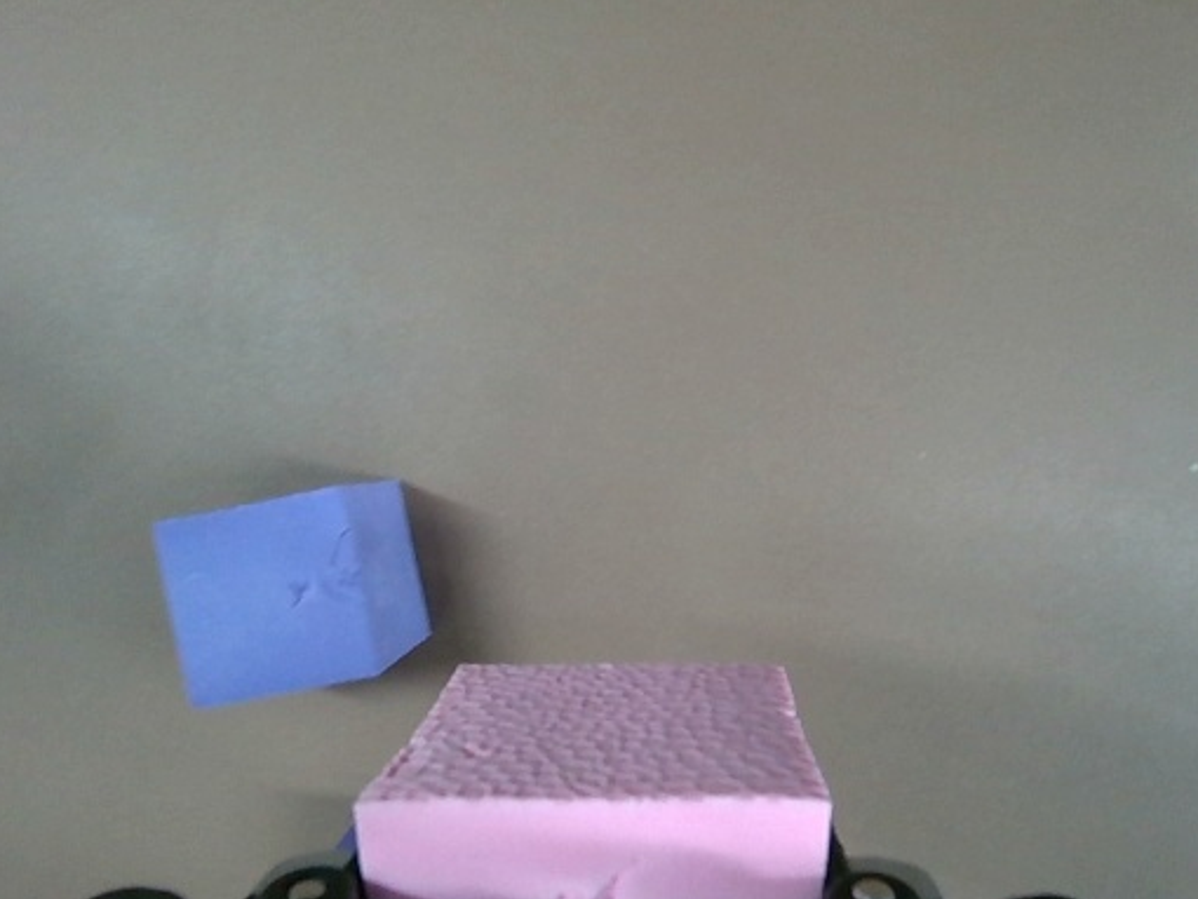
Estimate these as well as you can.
Since the purple block @ <294, 592> won't move, the pink block @ <590, 794> must go to the left in the image to meet it.
Pushing the purple block @ <294, 592> to the pink block @ <590, 794> moves it, in depth from the camera, closer
